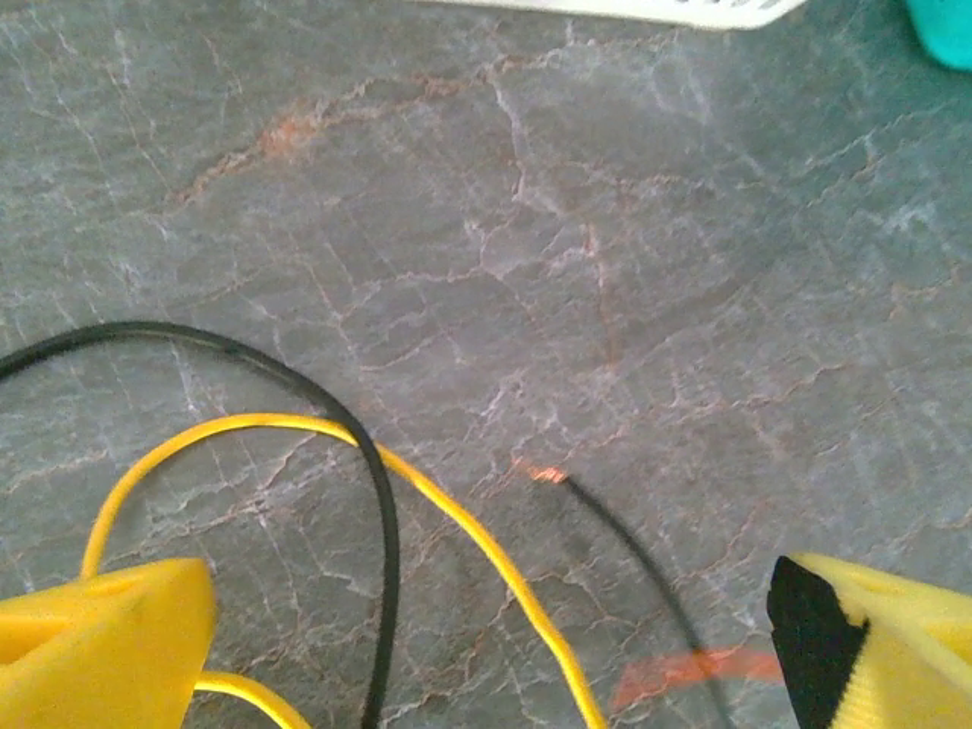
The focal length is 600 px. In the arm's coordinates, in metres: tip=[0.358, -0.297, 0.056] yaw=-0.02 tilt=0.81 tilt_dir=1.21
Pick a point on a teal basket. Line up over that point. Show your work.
Teal basket: at (943, 41)
Spot straight below the gripper: (428, 578)
Error right in the image ≈ 0.189 m
Error up in the image ≈ 0.185 m
Image right, in the arm's axes = (cos(yaw), sin(yaw)) = (cos(-0.02), sin(-0.02)) = (1.000, -0.020)
Image up, in the arm's axes = (-sin(yaw), cos(yaw)) = (0.020, 1.000)
Move = error right * image right + error up * image up = 0.189 * (1.000, -0.020) + 0.185 * (0.020, 1.000) = (0.193, 0.181) m
Target = tip + move = (0.358, -0.297) + (0.193, 0.181) = (0.551, -0.116) m
Distance to move = sqrt(0.193^2 + 0.181^2) = 0.265 m
Lined up to begin with (within 0.02 m)? 0.265 >= 0.02, so no
